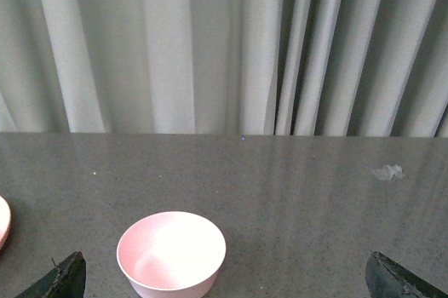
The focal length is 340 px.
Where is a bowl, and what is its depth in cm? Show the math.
Pixel: (169, 254)
Edge pixels: (131, 284), (217, 227)
Size in pixels = sqrt((217 - 131)^2 + (284 - 227)^2) = 103 px
Actual size ≈ 11.8 cm
Depth = focal length * actual size / size in pixels = 340 * 11.8 / 103 = 39.0 cm
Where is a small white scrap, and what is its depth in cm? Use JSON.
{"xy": [383, 173], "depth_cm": 60.4}
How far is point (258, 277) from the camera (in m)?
0.40
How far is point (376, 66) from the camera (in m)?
0.64
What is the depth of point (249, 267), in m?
0.41
